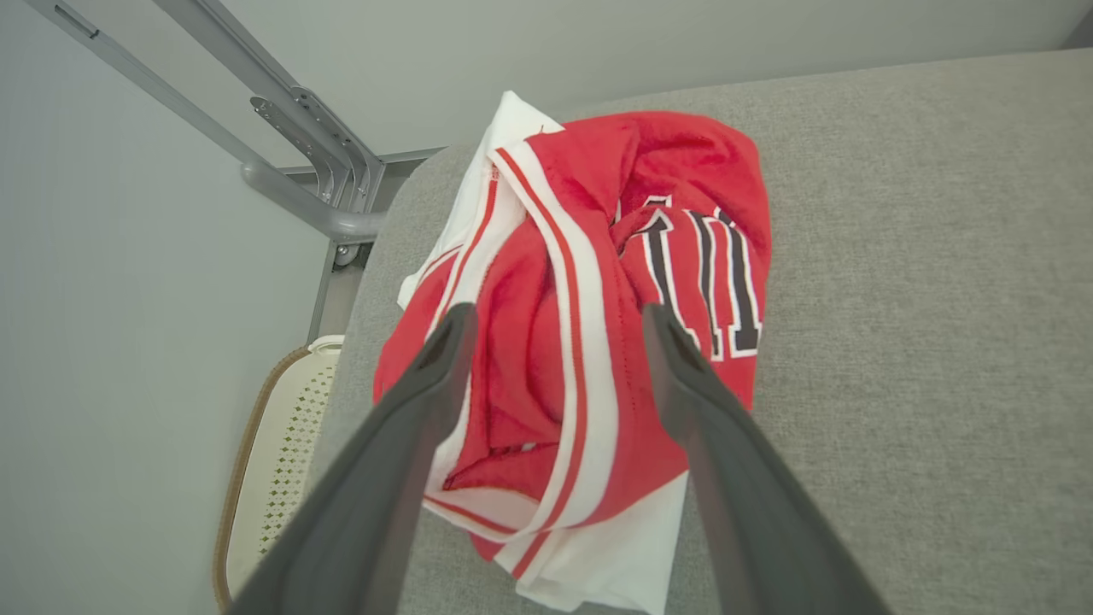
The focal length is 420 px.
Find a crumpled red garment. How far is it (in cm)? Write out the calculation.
Location: (683, 170)
Edge pixels: (488, 561), (677, 112)
Apparent span = sqrt((677 - 488)^2 + (561 - 112)^2) = 487 px
Actual span: about 20.5 cm
Depth = focal length * actual span / apparent span = 420 * 20.5 / 487 = 17.7 cm
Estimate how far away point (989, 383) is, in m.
0.136
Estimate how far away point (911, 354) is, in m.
0.147
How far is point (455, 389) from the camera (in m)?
0.087
